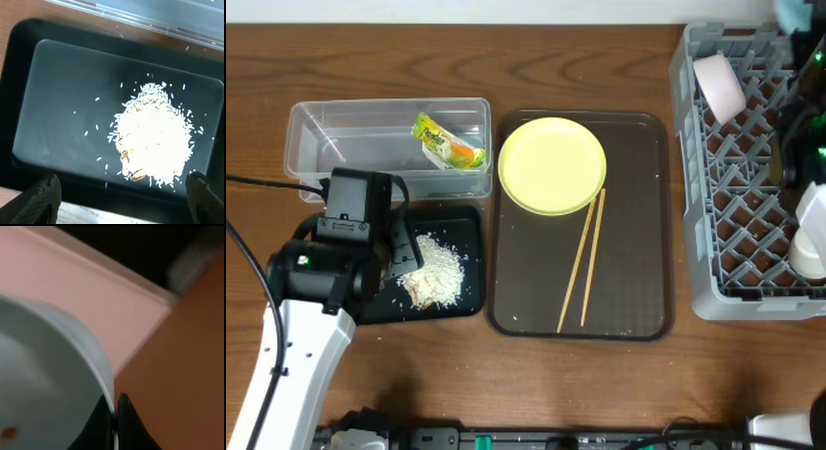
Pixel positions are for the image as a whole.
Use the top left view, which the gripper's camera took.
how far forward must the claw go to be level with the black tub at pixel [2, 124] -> 13.0 cm
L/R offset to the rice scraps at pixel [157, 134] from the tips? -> 4.6 cm to the right
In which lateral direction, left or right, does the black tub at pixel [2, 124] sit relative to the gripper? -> left
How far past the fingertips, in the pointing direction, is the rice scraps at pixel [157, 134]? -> 14.5 cm
